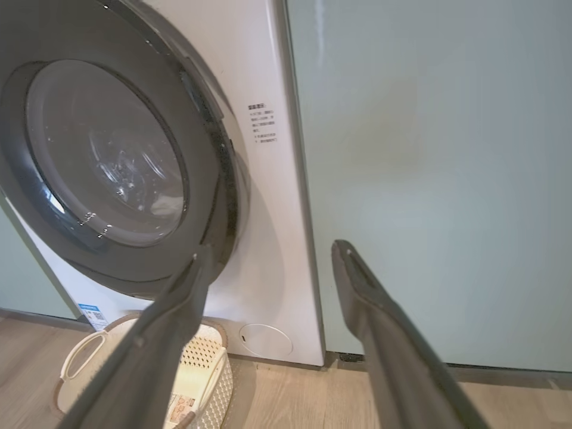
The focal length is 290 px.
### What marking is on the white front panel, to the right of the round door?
Small lines of dark printed text

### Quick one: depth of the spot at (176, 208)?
about 17.7 inches

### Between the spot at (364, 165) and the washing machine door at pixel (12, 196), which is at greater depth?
the washing machine door at pixel (12, 196)

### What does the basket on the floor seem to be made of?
Plastic

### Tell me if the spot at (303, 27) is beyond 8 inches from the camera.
yep

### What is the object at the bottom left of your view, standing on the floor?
It is a cream-coloured basket with handles.

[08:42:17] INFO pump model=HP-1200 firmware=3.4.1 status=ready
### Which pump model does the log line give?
The log line gives the pump model as HP-1200.

